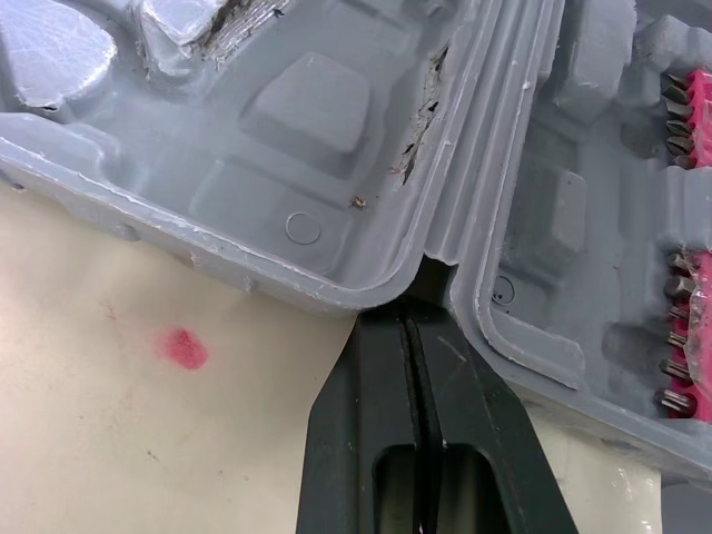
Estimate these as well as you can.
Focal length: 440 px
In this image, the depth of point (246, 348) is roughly 4in.
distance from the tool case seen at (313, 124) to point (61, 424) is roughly 3in
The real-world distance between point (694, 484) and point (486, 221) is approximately 3in.
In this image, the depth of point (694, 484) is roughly 4in.
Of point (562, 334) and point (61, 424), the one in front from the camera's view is point (61, 424).
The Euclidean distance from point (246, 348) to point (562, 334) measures 3in.
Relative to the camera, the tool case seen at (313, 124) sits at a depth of 4in.
